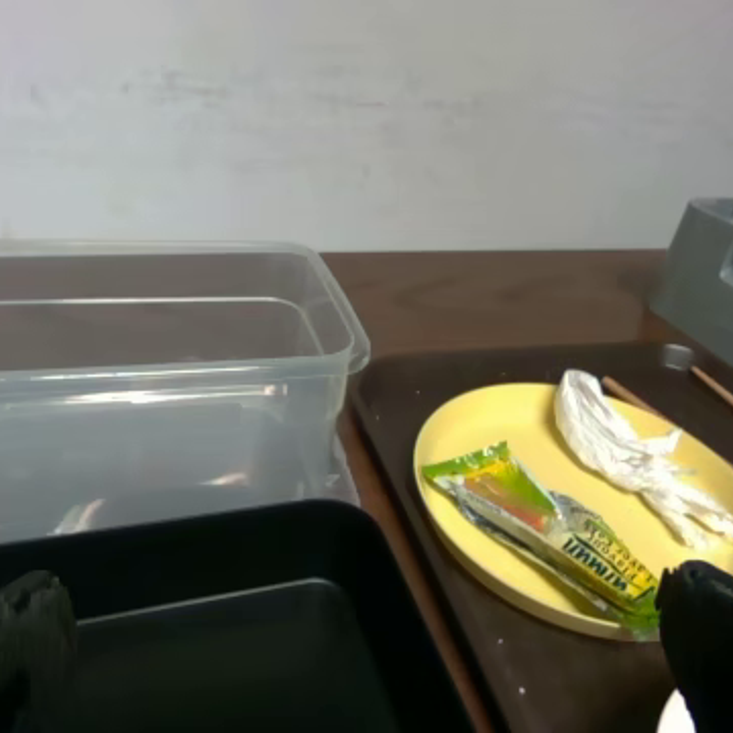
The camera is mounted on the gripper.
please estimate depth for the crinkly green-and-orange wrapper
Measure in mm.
approximately 331 mm
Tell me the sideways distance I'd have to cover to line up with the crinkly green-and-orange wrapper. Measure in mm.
82 mm to the right
